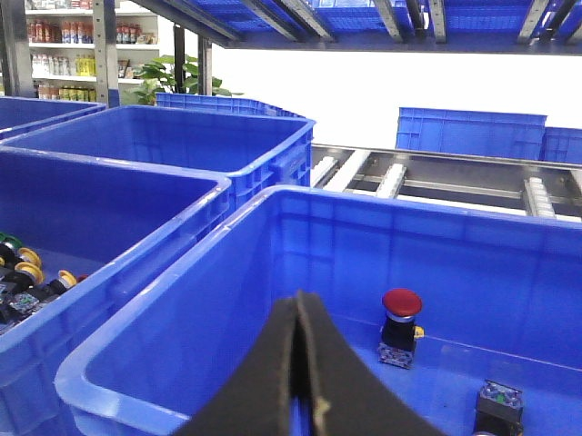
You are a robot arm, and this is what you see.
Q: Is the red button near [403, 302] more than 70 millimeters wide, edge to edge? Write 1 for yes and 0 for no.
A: 0
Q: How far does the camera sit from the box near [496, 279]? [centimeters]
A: 43 centimeters.
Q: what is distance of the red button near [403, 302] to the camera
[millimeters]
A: 422 millimeters.
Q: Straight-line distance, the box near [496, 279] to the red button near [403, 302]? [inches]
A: 4 inches.
